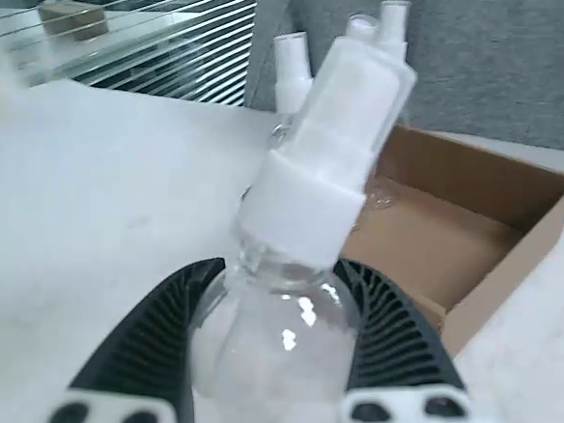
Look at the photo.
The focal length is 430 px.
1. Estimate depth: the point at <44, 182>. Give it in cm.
45.1
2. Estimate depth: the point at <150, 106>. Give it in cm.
62.2
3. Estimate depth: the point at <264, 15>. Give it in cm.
49.8
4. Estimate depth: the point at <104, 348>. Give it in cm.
8.9
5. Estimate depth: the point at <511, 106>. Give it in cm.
40.3
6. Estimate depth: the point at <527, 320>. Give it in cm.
26.6
